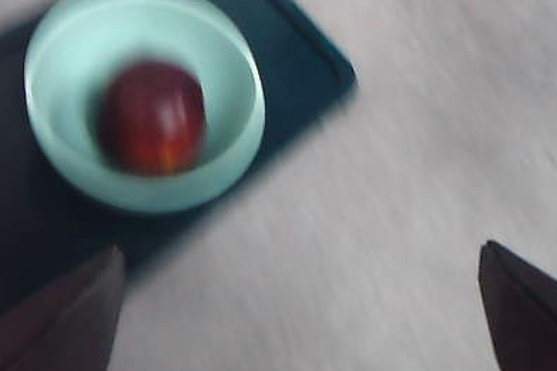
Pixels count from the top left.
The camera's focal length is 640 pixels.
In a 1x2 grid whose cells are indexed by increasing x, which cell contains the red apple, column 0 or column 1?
Column 0
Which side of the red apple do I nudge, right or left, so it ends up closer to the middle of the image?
Left
